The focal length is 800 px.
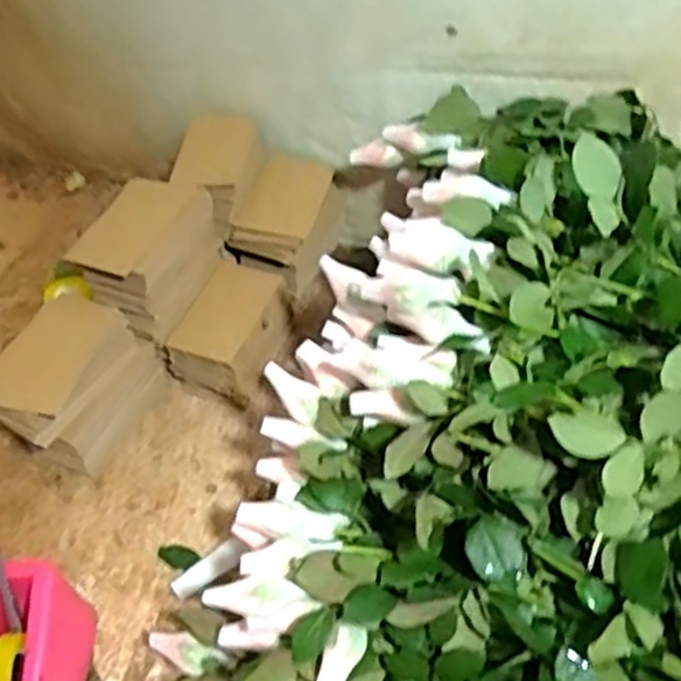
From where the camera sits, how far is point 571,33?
2.538ft

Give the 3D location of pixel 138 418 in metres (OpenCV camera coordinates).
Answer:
(-0.218, 0.084, 0.863)

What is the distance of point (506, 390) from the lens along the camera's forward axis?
56.7cm

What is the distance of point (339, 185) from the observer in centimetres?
101.0

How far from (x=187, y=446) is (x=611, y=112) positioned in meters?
0.548

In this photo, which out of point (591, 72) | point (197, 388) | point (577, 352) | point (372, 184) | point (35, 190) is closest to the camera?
point (577, 352)

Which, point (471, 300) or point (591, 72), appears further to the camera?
point (591, 72)

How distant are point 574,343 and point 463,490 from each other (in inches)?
5.40

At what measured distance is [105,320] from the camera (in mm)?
800

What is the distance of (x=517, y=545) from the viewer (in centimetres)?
58.3

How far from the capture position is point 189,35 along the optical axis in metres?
1.029

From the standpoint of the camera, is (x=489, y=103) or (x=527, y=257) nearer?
(x=527, y=257)

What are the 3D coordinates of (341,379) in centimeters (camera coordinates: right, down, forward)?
(0.1, 3.3, 67.5)

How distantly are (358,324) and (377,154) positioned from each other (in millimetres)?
244

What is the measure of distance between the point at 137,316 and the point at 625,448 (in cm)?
50.3

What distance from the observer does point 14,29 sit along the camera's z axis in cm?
109.4

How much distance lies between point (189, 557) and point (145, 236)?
0.330m

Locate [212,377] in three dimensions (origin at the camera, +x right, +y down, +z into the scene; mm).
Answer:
(-138, 40, 863)

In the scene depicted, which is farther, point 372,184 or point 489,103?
point 372,184

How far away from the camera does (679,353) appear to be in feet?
1.759

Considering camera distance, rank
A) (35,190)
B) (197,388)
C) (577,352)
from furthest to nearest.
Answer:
(35,190), (197,388), (577,352)

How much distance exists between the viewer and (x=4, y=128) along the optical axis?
1.173 meters

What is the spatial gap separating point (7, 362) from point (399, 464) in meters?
0.402
